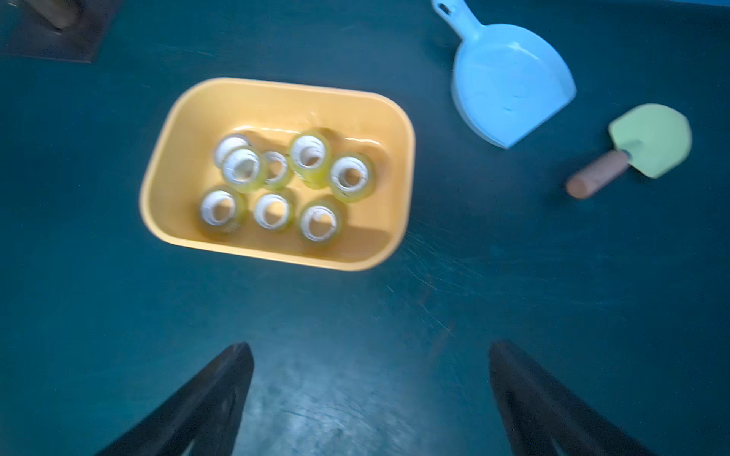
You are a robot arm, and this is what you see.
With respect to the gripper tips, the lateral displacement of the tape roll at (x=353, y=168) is 13 mm left.
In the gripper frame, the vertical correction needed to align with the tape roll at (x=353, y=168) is 9 mm up.
